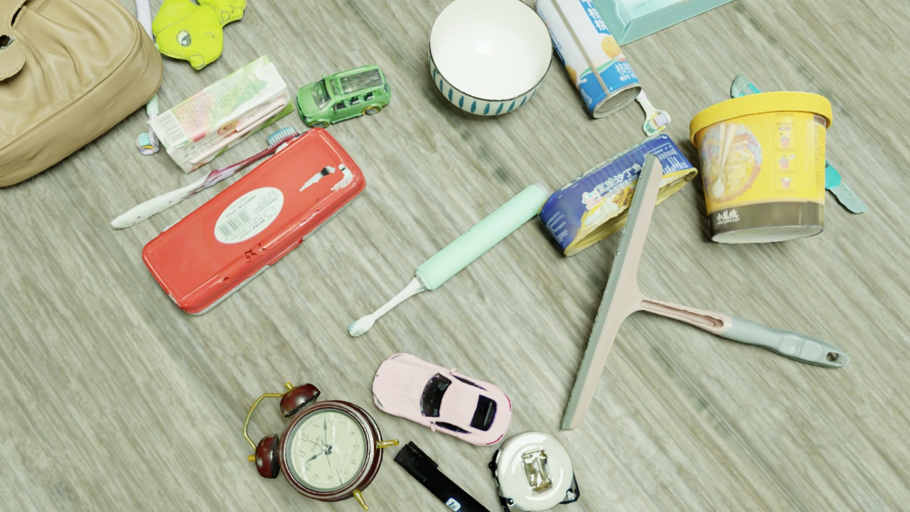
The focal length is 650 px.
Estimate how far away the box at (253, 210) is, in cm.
58.7
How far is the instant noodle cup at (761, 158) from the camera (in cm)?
59.5
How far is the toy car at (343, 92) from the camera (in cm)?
62.4
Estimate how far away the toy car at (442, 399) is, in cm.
55.6
